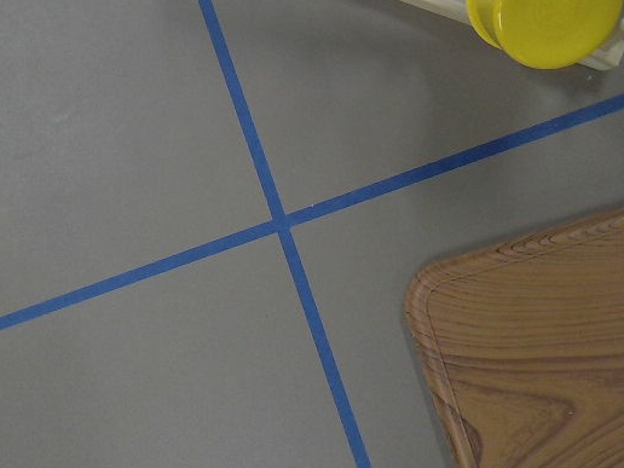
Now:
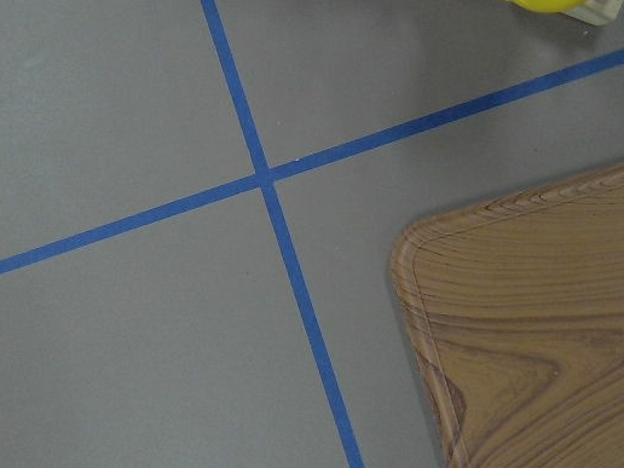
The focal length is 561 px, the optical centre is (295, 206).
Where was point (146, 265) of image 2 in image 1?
[170, 309]
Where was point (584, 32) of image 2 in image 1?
[588, 76]
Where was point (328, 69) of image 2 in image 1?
[340, 118]
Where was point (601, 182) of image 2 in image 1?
[610, 224]
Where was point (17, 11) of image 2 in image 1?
[45, 69]
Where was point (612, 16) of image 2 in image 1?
[615, 62]
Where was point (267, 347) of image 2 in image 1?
[288, 388]
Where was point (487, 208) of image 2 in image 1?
[498, 251]
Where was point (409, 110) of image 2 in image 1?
[419, 156]
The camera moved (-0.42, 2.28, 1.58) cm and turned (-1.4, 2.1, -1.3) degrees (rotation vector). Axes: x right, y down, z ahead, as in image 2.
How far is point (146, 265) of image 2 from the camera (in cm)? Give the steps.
Same point in image 1: (170, 309)
Lens distortion: small
Without the rotation = (170, 309) rotated by (1.4, -2.1, 1.3) degrees = (147, 293)
Disparity in y = 293 - 265 = 28 px
Pixels from centre = 293 - 206 = 87 px
Depth = (focal length * move down - pixels from centre * move ahead) / disparity = (561 * 2.28 - 87 * 1.58) / 28 = (1279.08 - 137.46) / 28 = 1141.62 / 28 = 40.8 cm
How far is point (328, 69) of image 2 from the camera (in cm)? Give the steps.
Same point in image 1: (340, 118)
Lens distortion: small
Without the rotation = (340, 118) rotated by (1.4, -2.1, 1.3) degrees = (322, 105)
Disparity in y = 105 - 69 = 36 px
Pixels from centre = 105 - 206 = -101 px
Depth = (focal length * move down - pixels from centre * move ahead) / disparity = (561 * 2.28 - (-101) * 1.58) / 36 = (1279.08 - (-159.58)) / 36 = 1438.66 / 36 = 40.0 cm
